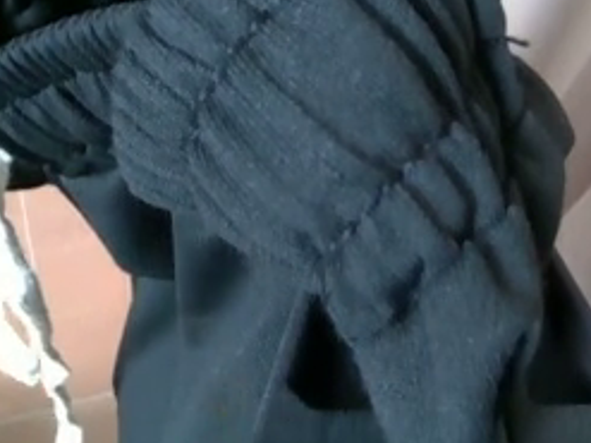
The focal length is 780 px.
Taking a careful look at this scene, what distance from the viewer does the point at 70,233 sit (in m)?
1.349

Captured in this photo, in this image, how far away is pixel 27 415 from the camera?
1.184 meters

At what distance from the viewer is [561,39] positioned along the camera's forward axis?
104.2cm

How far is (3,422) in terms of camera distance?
3.848ft

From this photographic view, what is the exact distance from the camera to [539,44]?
1.087 m
